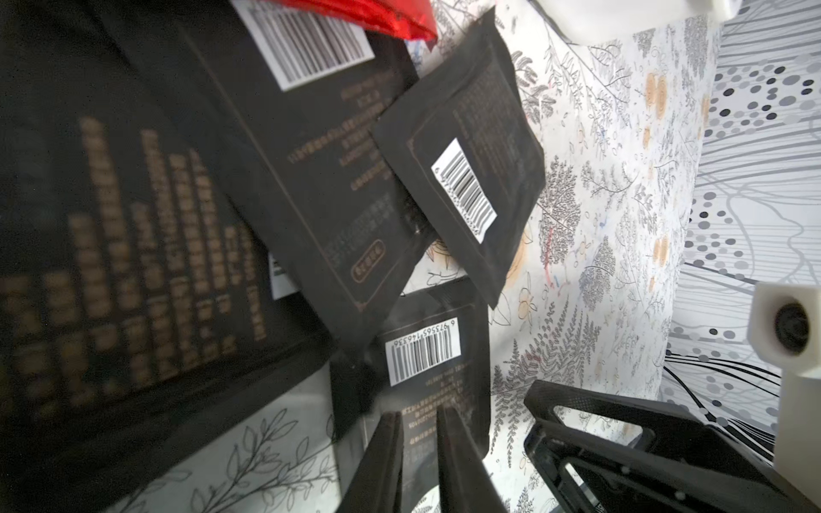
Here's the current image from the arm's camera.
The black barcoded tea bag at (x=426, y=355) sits 0.028 m from the gripper's fingertips.
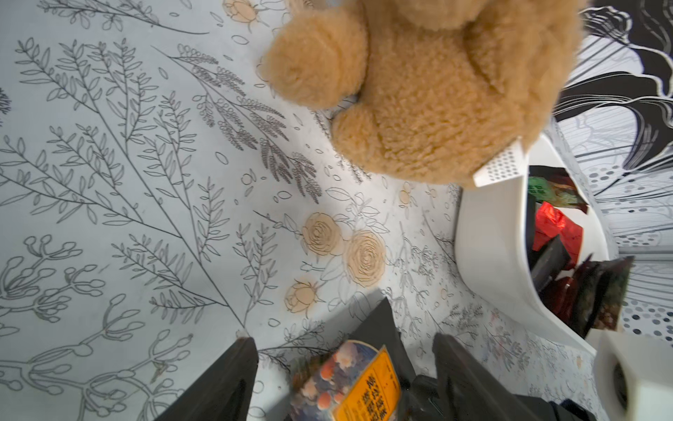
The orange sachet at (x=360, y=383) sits 0.064 m from the gripper's fingertips.
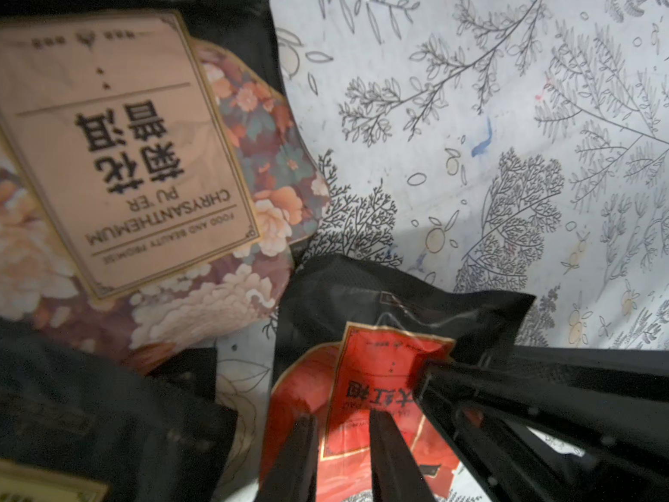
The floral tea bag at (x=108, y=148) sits 0.092 m from the gripper's fingertips.
